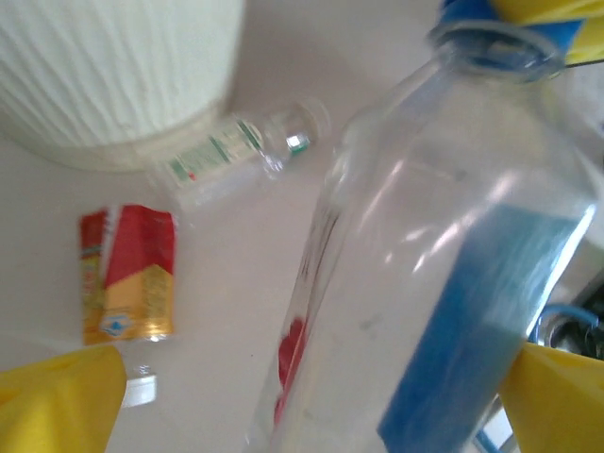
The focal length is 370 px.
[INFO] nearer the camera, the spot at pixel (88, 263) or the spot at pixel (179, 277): The spot at pixel (88, 263).
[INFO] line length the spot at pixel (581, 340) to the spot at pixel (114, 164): 0.457m.
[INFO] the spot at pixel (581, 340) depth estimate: 0.357m.
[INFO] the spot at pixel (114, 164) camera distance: 0.297m.
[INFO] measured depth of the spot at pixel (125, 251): 0.246m.
